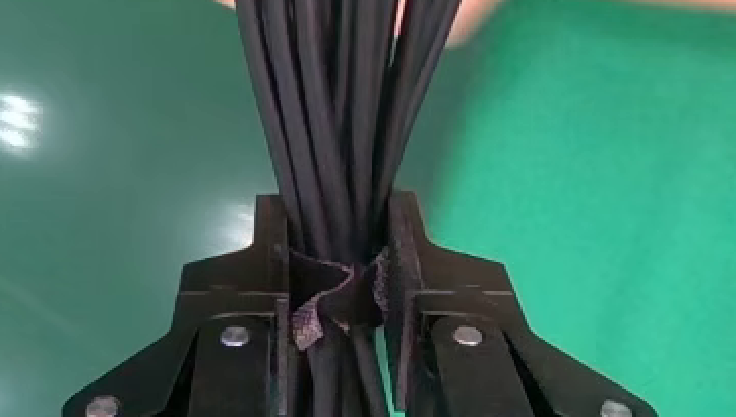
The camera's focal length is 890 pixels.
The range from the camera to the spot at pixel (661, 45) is 39.0 cm.
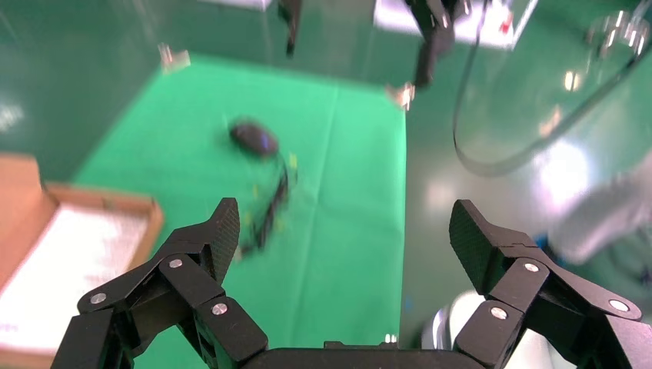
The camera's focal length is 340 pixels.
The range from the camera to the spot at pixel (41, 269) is 46.7 cm.
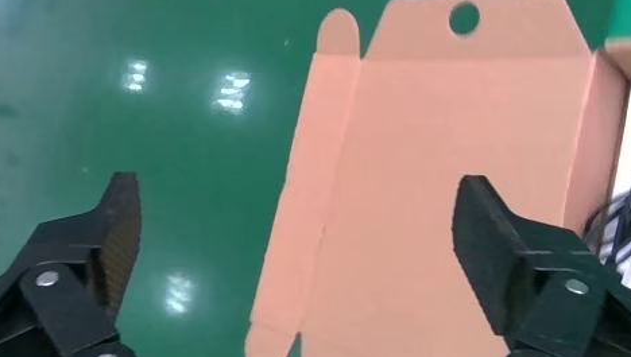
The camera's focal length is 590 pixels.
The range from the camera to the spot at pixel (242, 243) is 56.0 cm.
